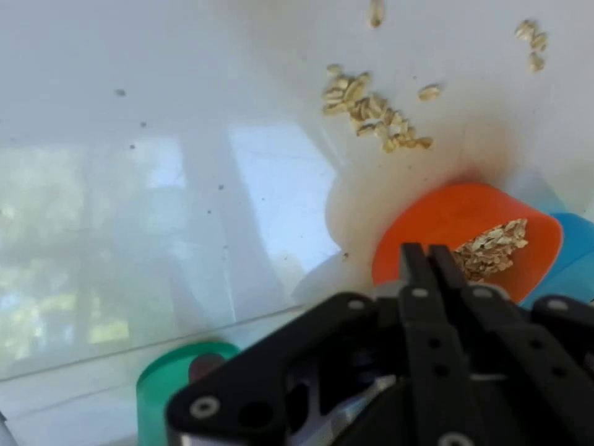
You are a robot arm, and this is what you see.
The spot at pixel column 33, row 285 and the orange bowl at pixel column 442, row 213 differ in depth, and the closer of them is the spot at pixel column 33, row 285.
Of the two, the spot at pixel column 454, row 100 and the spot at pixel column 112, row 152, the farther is the spot at pixel column 454, row 100.
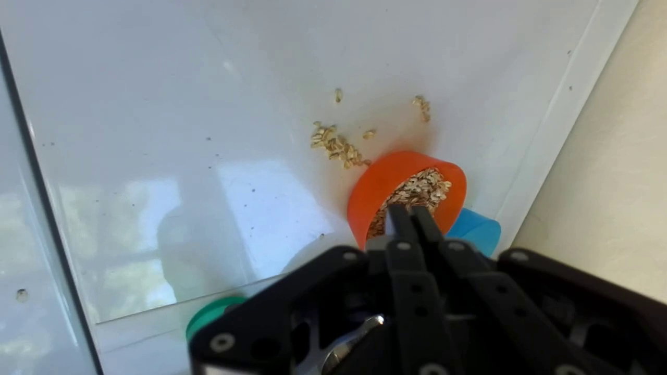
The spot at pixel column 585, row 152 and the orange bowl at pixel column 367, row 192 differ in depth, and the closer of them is the orange bowl at pixel column 367, row 192.
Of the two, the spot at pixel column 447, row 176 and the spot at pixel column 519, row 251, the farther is the spot at pixel column 447, row 176.
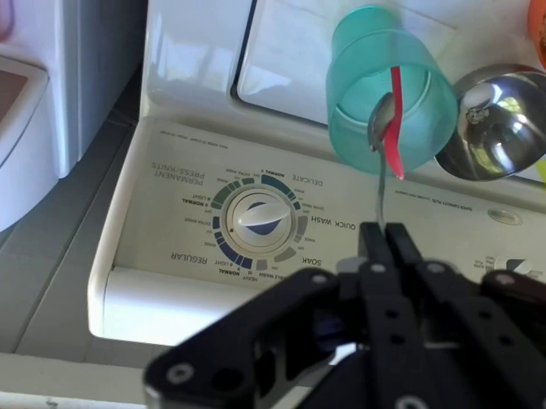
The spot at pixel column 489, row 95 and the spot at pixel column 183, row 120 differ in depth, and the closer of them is the spot at pixel column 489, row 95.
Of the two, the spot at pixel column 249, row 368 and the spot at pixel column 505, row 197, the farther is the spot at pixel column 505, row 197.
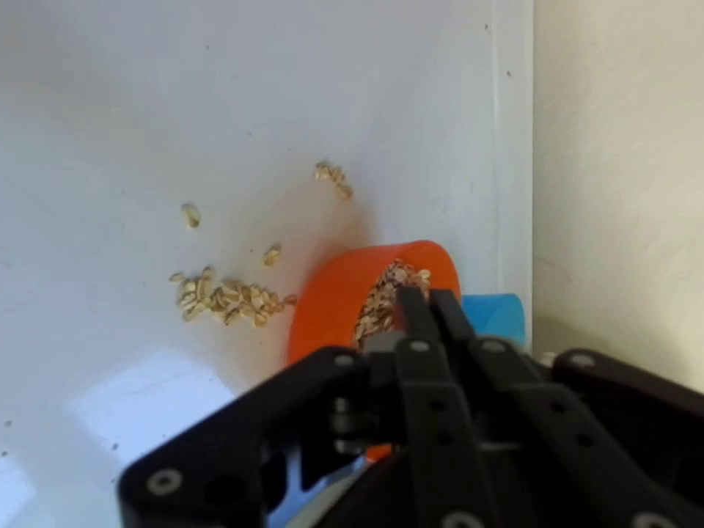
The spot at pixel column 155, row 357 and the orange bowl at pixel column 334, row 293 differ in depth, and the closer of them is the spot at pixel column 155, row 357.
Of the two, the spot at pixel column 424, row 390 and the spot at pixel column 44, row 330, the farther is the spot at pixel column 44, row 330.
